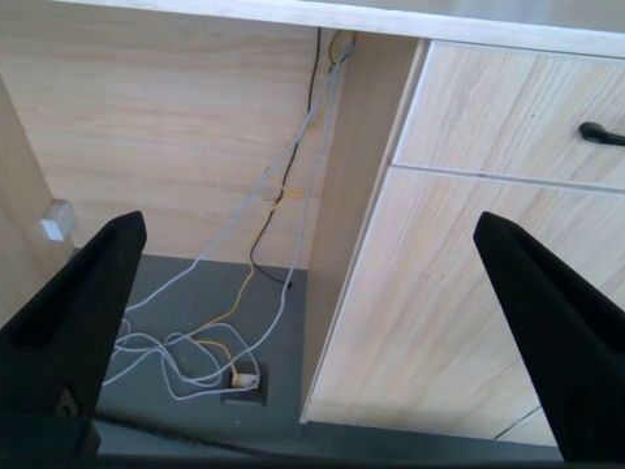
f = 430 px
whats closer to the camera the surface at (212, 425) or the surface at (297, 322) surface at (212, 425)
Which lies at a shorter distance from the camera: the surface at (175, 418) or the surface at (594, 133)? surface at (594, 133)
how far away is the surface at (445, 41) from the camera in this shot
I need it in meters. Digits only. 0.34
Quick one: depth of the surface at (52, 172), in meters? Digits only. 1.12
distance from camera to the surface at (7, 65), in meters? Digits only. 0.91
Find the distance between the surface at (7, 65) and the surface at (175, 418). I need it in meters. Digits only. 0.89
